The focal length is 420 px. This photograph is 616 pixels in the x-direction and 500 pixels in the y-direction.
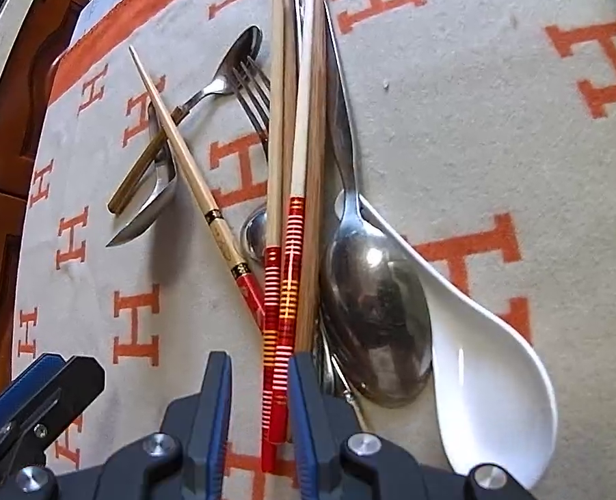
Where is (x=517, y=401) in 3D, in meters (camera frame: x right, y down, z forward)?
(0.062, 0.043, 0.105)

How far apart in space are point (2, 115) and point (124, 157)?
323mm

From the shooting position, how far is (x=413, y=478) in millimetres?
69

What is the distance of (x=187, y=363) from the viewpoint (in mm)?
194

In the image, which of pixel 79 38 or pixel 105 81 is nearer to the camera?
pixel 105 81

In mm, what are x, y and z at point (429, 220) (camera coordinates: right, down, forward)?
(44, -11, 147)

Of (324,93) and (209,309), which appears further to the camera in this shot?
(209,309)

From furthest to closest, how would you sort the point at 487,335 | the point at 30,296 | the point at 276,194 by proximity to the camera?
the point at 30,296, the point at 276,194, the point at 487,335

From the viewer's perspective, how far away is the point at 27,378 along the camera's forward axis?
6.37 inches

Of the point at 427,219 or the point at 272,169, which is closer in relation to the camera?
the point at 427,219

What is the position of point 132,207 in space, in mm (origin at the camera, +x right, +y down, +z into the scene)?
(-111, -27, 247)

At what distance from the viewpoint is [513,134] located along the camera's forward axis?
135 mm

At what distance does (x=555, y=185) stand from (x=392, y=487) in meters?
0.11

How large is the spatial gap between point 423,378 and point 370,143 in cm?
9.3

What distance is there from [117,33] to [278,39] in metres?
0.25

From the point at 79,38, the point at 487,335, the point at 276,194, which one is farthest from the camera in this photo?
the point at 79,38

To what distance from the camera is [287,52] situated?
18.7cm

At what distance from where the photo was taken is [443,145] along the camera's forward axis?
5.88 inches

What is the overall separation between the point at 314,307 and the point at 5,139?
0.50 meters

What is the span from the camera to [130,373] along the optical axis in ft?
0.71

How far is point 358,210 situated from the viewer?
0.499 ft

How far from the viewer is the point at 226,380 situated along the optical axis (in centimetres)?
10.2

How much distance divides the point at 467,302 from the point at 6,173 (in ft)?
1.75
